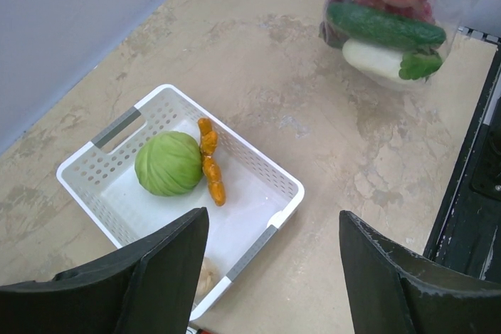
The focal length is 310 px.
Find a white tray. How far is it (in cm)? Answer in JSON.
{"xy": [129, 213], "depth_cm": 47.8}
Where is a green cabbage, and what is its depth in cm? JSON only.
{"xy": [167, 159], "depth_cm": 42.3}
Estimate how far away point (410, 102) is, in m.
0.548
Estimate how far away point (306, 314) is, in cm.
40.6
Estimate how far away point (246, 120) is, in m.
0.548
